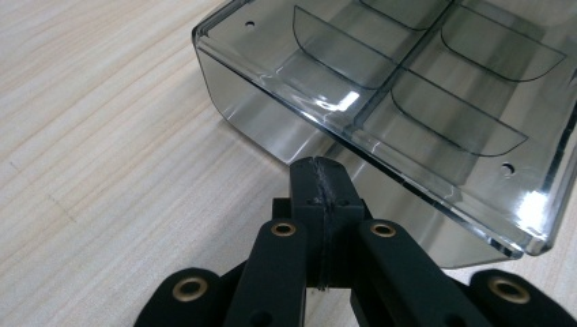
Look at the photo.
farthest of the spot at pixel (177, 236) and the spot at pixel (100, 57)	The spot at pixel (100, 57).
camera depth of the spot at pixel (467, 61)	17 centimetres.
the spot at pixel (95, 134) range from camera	14 centimetres.
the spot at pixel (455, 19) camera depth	19 centimetres.
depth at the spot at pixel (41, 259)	11 centimetres.
